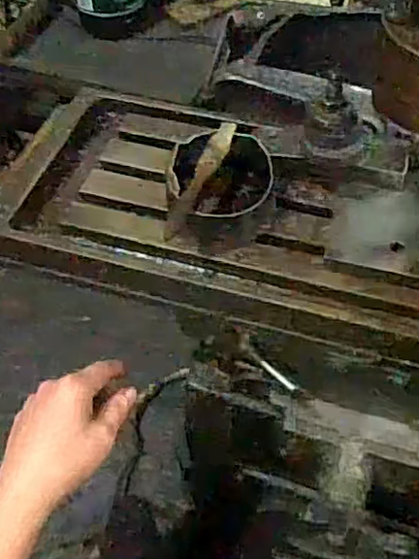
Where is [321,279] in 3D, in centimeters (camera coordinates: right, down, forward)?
(10.7, -0.1, 58.5)

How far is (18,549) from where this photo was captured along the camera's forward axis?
402 millimetres

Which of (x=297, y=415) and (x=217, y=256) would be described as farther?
(x=297, y=415)

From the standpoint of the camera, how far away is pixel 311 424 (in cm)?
67.8

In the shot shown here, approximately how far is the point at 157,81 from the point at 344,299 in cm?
116.9

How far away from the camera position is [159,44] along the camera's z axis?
1.551 m

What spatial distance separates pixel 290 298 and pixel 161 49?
1169 mm

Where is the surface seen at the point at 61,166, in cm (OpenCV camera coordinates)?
(-16.4, -12.7, 68.6)

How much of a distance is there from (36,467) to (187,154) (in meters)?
0.314

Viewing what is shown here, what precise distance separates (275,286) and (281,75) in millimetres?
281

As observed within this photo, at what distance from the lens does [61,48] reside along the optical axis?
1.587 metres

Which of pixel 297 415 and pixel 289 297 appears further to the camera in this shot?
pixel 297 415

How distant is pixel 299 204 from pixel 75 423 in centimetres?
30.4

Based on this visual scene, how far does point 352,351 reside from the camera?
59.3 cm

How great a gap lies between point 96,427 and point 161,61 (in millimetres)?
1293

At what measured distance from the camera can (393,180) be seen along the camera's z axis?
23.61 inches

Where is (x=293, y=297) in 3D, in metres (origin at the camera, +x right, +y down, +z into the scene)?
(0.080, 0.016, 0.587)

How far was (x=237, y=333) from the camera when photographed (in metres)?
0.622

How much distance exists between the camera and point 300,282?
1.934 ft

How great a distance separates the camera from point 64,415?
1.480 feet
